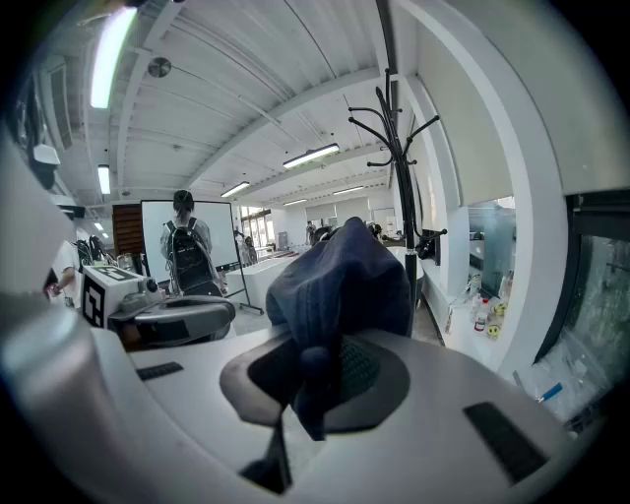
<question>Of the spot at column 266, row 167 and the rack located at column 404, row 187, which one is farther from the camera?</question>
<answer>My answer is the spot at column 266, row 167.</answer>
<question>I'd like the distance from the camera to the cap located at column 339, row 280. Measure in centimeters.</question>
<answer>8.7cm or so.</answer>
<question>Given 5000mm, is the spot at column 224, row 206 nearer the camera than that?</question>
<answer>yes</answer>
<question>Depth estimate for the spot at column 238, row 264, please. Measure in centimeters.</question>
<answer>215.3cm, roughly.</answer>
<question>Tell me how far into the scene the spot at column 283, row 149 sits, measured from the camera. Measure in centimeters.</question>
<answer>I'd estimate 276.4cm.</answer>
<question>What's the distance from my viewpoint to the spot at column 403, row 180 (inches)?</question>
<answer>It's roughly 20.6in from the lens.</answer>
